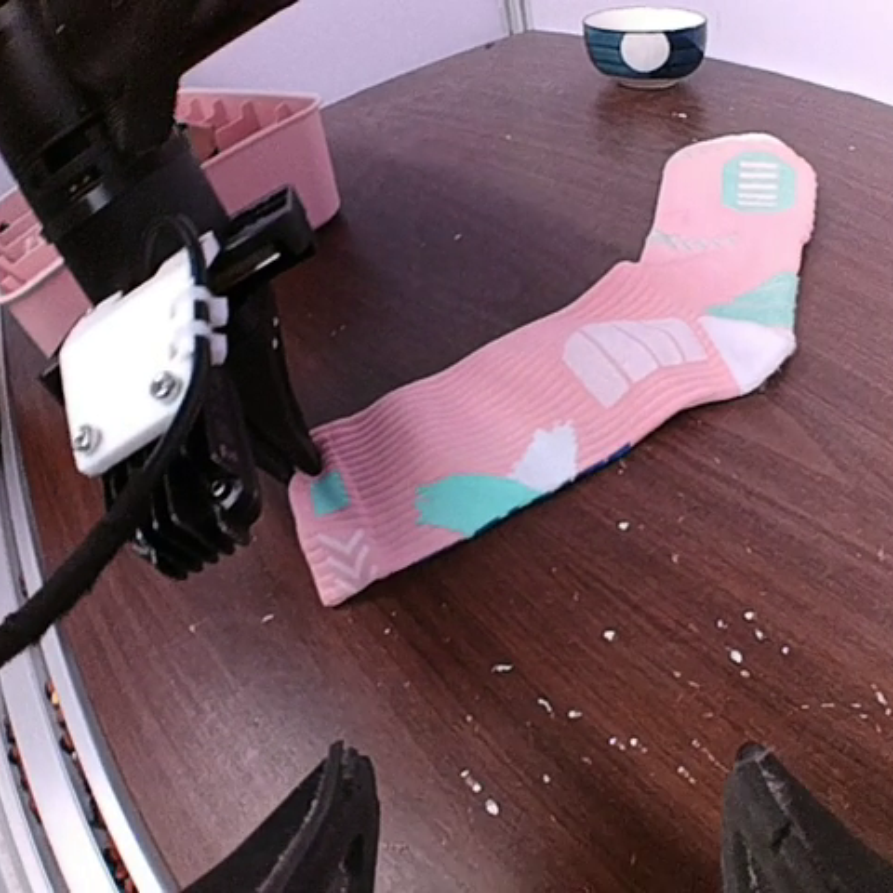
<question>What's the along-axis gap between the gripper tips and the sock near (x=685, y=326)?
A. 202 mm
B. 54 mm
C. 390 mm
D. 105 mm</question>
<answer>A.</answer>
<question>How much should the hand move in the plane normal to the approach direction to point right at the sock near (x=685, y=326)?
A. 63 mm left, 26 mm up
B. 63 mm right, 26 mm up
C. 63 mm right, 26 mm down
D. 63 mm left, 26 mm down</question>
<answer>B.</answer>
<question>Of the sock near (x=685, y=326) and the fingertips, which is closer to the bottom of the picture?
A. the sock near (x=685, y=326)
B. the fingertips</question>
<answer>B.</answer>
